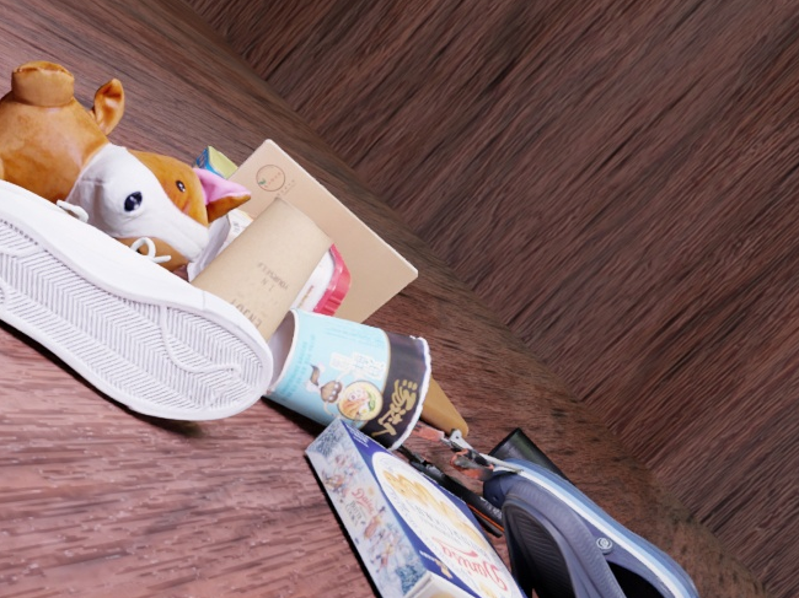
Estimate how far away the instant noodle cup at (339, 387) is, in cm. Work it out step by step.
Edge pixels: (268, 341), (431, 379)
True size ≈ 14.1 cm
Apparent size = √((431 − 268)² + (379 − 341)²) = 167 px
Focal length ≈ 1130 px
Distance = focal length × true size ÷ apparent size = 1130 × 14.1 ÷ 167 = 95.4 cm
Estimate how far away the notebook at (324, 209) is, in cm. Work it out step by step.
Edge pixels: (238, 166), (387, 301)
True size ≈ 20.1 cm
Apparent size = √((387 − 238)² + (301 − 166)²) = 201 px
Distance = focal length × true size ÷ apparent size = 1130 × 20.1 ÷ 201 = 113.0 cm
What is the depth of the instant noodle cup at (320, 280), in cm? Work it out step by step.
Edge pixels: (206, 244), (350, 285)
True size ≈ 14.1 cm
Apparent size = √((350 − 206)² + (285 − 244)²) = 150 px
Distance = focal length × true size ÷ apparent size = 1130 × 14.1 ÷ 150 = 106.2 cm
